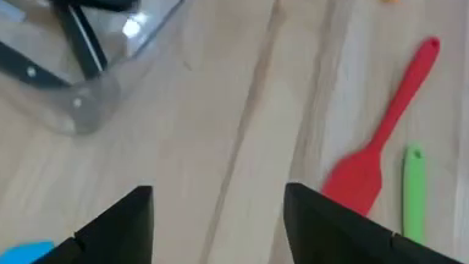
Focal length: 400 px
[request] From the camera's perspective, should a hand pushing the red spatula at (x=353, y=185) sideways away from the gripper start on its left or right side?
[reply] Left
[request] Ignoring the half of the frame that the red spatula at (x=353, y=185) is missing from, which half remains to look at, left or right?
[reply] Right
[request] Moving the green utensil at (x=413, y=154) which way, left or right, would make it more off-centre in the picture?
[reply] Right
